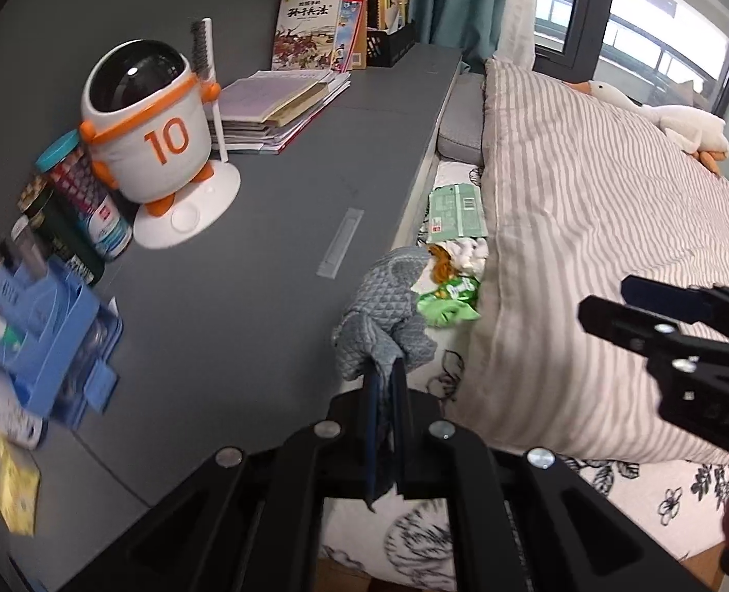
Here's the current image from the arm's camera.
[request] Pixel <502, 30> — depth (cm)? Format: JSON
[reply] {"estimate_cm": 72.9}
[request] Pixel <433, 147> — depth (cm)? Format: JSON
[reply] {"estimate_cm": 51.8}
[request] Pixel <596, 439> — depth (cm)? Format: JSON
[reply] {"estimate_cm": 22.1}
[request] Pixel <477, 472> — depth (cm)? Format: JSON
[reply] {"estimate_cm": 6.2}
